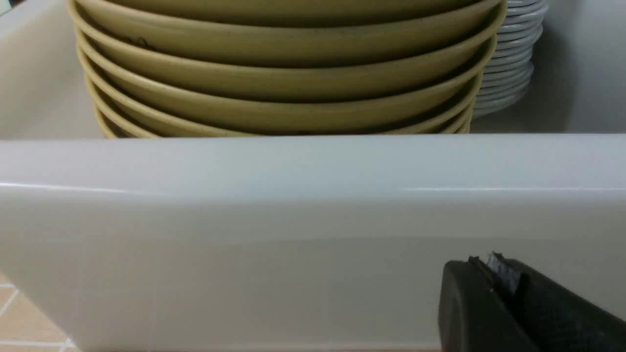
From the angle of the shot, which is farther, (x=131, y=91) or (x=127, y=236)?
(x=131, y=91)

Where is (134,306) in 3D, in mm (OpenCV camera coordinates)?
(-69, 48, 170)

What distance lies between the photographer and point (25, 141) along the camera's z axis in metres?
0.14

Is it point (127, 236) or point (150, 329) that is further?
point (150, 329)

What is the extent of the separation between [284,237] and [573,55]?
1.067 feet

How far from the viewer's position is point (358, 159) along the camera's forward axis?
136 millimetres

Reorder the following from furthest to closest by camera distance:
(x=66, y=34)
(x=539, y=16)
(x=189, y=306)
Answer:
(x=539, y=16), (x=66, y=34), (x=189, y=306)

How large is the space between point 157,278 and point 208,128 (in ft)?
0.20

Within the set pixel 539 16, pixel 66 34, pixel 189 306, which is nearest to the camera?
pixel 189 306

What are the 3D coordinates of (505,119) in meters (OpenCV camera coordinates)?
(0.180, -0.059, 0.417)

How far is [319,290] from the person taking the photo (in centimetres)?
15.9

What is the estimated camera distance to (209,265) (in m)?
0.15

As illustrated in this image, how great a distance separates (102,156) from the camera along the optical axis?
0.451ft

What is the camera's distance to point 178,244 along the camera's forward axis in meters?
0.14

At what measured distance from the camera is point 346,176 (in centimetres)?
13.0

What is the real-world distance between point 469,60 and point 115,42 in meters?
0.15

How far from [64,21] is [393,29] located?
0.670 ft

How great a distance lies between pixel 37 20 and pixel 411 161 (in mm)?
222

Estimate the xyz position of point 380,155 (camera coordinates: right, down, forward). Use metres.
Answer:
(0.020, -0.008, 0.137)

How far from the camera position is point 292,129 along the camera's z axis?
6.90 inches

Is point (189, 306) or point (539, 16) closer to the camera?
point (189, 306)

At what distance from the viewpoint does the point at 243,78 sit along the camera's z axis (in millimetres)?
160

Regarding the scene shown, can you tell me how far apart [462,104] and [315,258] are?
10.8cm
